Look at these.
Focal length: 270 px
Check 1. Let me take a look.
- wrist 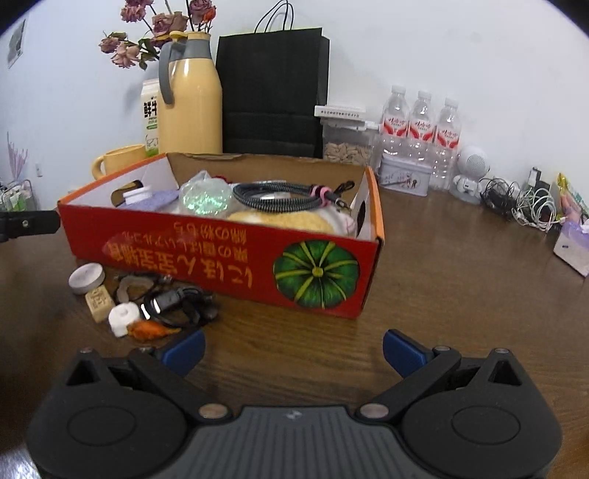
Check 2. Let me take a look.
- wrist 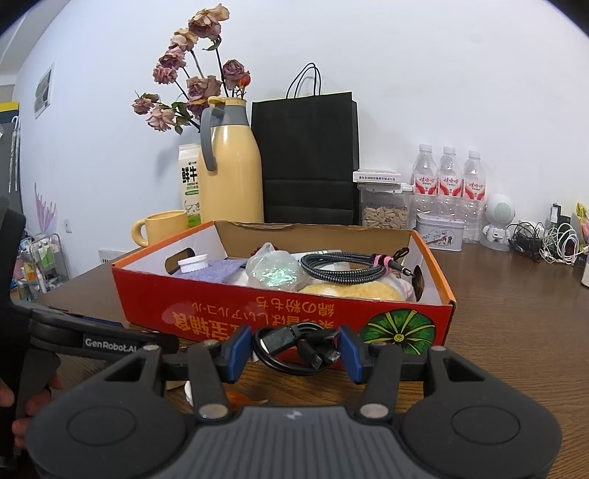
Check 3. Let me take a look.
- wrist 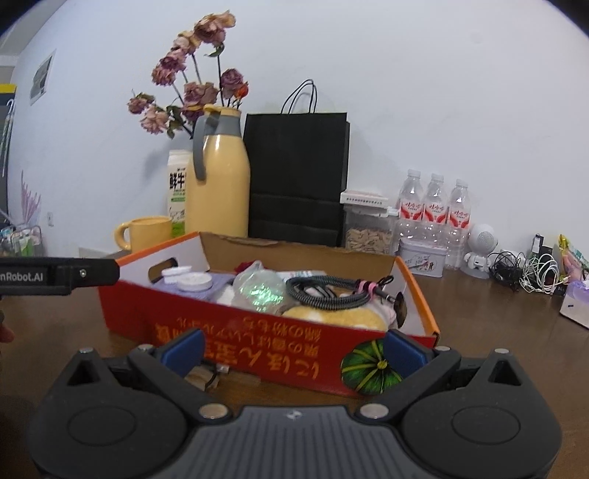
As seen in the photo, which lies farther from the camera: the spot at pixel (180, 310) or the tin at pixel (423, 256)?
The tin at pixel (423, 256).
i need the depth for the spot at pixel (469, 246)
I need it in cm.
Roughly 58.0 cm.
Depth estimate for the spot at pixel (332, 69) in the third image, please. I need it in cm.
Roughly 58.3 cm.
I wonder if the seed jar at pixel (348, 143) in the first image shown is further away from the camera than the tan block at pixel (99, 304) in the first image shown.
Yes.
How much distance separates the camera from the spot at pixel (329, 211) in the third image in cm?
Roughly 58.3 cm.
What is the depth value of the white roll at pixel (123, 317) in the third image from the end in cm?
Roughly 17.1 cm.
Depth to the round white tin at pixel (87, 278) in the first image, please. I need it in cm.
Roughly 20.8 cm.
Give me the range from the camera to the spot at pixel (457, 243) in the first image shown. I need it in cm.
Roughly 33.8 cm.
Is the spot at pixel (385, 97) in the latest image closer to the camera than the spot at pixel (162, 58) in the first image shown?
No.
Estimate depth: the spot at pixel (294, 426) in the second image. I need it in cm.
Roughly 5.1 cm.
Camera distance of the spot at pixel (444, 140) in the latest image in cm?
Roughly 56.4 cm.
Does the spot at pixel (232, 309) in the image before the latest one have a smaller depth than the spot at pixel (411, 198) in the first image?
Yes.
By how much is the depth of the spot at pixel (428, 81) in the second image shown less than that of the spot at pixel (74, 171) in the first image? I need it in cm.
40.2 cm.
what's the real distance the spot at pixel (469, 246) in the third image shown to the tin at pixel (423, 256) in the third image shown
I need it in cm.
Roughly 17.1 cm.
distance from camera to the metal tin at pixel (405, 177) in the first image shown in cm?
Roughly 49.3 cm.
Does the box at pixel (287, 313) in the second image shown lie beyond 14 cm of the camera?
Yes.
